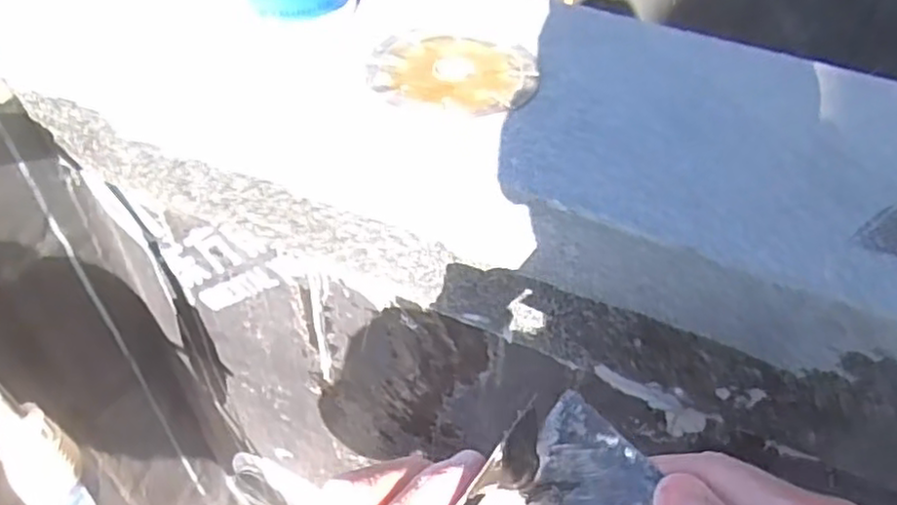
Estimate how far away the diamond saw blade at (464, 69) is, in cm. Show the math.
Opposite edges: (368, 61), (537, 89)
True size: about 10.7 cm
Size in pixels = sqrt((537 - 368)^2 + (89 - 61)^2) = 171 px
Focal length: about 700 px
Distance from the camera = focal length * true size / size in pixels = 700 * 10.7 / 171 = 43.8 cm
